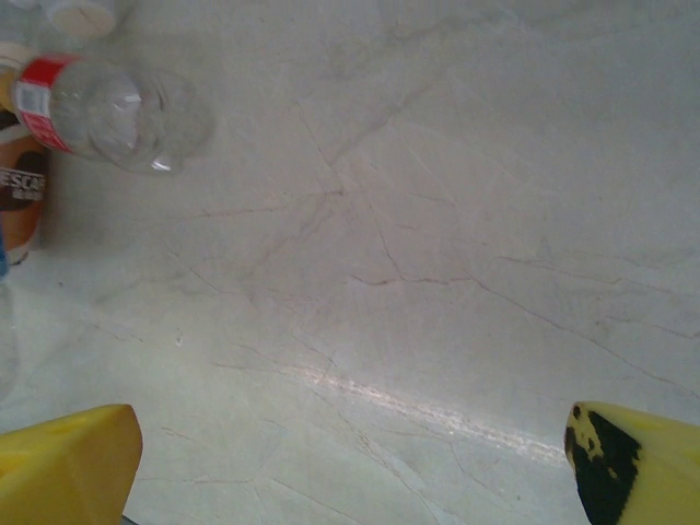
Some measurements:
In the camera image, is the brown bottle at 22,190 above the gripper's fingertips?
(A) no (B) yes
(B) yes
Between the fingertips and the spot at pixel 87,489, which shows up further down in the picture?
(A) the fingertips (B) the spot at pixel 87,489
(B) the spot at pixel 87,489
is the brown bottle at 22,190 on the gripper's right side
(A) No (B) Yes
(A) No
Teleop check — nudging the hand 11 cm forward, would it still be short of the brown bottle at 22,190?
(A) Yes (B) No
(A) Yes
